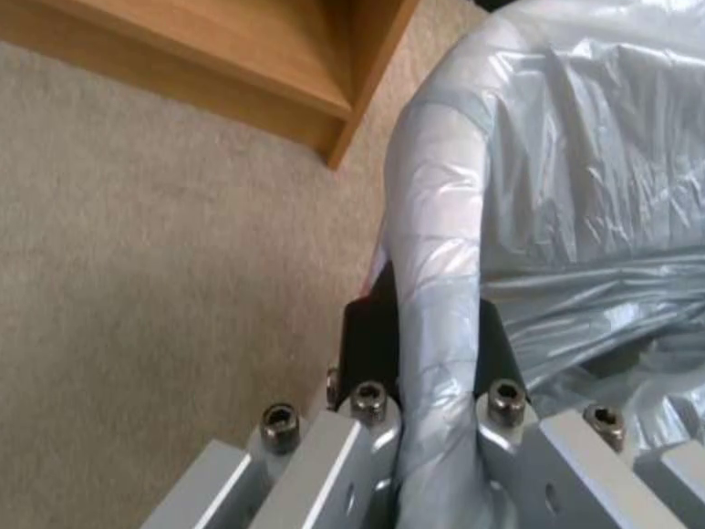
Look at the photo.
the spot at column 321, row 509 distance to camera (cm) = 7.2
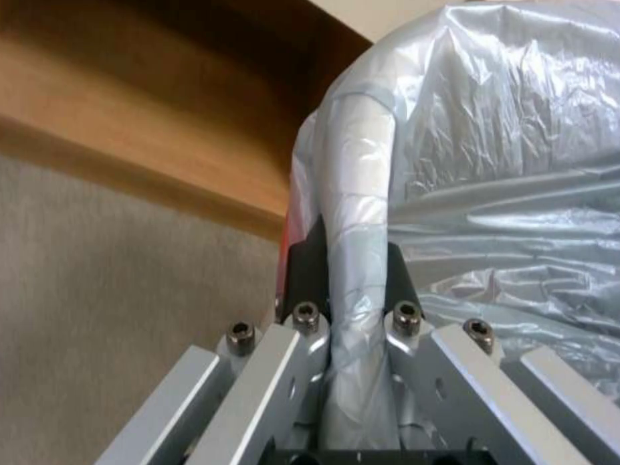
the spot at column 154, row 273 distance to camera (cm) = 38.8
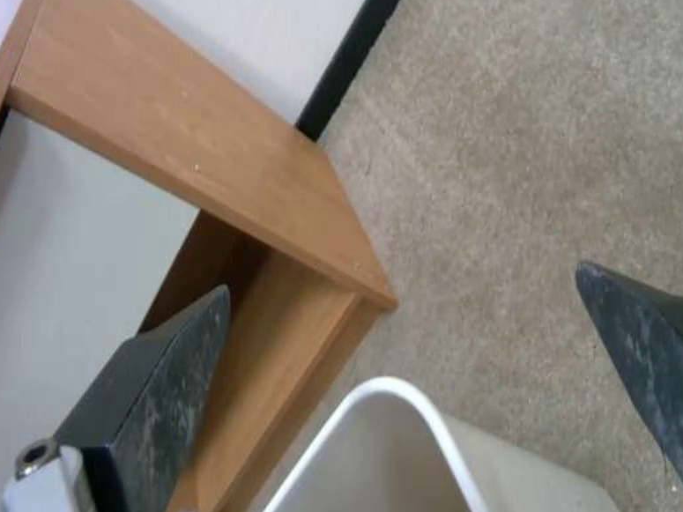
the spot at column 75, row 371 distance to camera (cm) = 43.9
